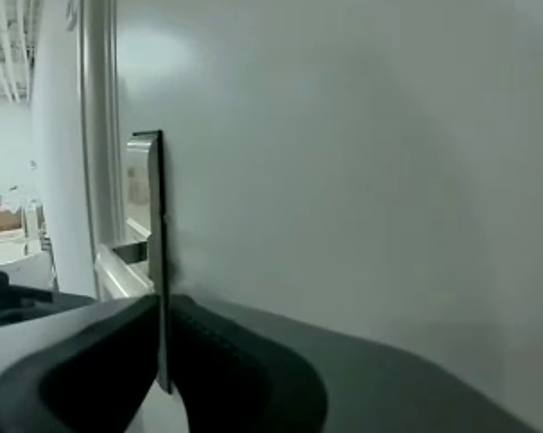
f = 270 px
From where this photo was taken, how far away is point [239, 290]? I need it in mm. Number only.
197
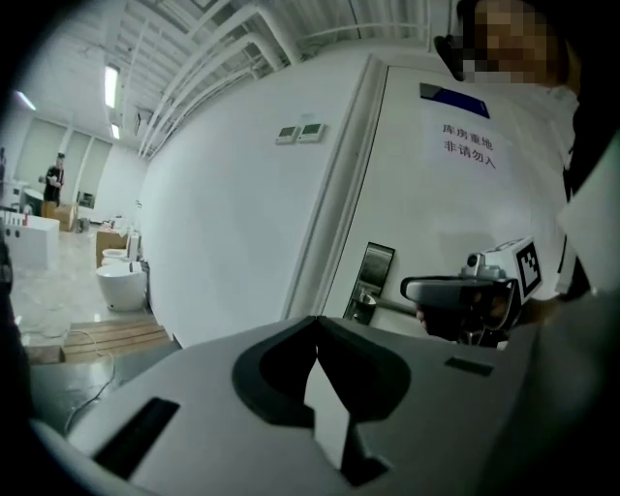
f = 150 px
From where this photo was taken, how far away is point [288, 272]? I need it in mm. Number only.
433
